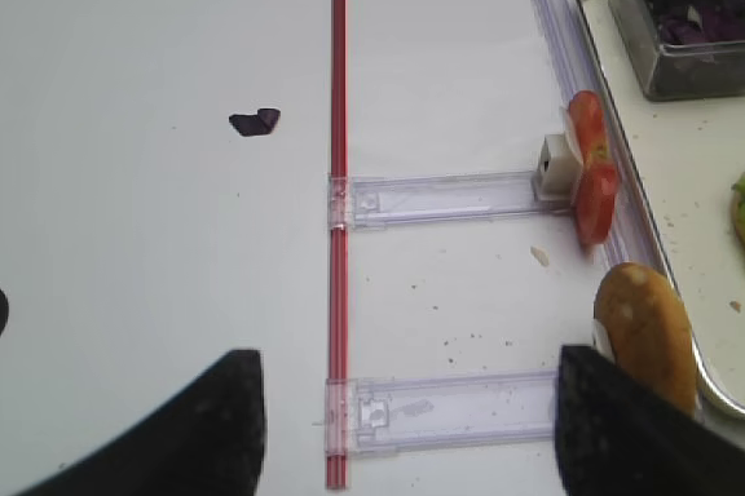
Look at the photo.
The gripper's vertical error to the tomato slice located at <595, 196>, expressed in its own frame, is 32 millimetres down.
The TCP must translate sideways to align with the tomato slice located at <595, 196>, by 105 millimetres to the right.
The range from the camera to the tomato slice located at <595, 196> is 347 millimetres.
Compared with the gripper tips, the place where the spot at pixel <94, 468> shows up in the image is lower.
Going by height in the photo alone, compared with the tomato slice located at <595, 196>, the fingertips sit lower.
